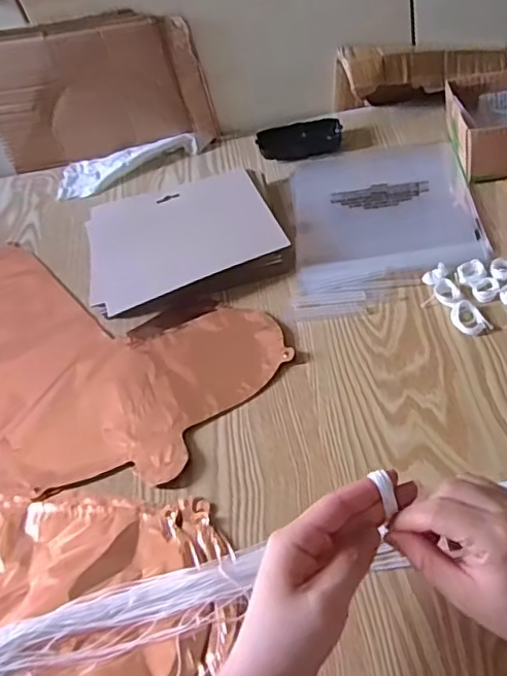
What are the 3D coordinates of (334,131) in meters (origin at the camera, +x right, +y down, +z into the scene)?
(0.112, -0.279, 0.764)

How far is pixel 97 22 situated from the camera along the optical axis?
2.380ft

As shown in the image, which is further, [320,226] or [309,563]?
[320,226]

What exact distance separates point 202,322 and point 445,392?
0.257 metres

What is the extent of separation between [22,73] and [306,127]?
35.8 centimetres

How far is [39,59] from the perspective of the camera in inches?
29.96

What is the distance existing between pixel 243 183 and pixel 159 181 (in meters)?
0.154

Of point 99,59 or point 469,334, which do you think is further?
point 99,59

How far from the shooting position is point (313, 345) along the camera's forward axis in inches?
22.24

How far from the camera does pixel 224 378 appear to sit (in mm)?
562

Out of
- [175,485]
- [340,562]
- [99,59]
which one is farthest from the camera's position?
[99,59]

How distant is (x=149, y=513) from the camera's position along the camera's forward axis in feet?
1.615

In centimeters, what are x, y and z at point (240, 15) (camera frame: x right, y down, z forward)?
(-1.2, -40.9, 73.1)

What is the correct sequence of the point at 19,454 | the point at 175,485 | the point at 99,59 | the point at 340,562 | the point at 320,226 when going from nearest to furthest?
the point at 340,562 < the point at 175,485 < the point at 19,454 < the point at 320,226 < the point at 99,59

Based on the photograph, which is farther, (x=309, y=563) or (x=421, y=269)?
(x=421, y=269)

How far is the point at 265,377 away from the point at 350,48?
1.588ft

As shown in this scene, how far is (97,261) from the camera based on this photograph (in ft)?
2.216

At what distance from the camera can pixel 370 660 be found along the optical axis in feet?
1.279

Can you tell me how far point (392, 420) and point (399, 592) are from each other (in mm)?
136

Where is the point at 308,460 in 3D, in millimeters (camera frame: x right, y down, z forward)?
(49, 99, 491)

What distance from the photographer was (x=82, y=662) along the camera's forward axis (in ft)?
1.429

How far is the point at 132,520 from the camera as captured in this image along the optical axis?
49.4cm

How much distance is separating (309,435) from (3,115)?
1.994 ft
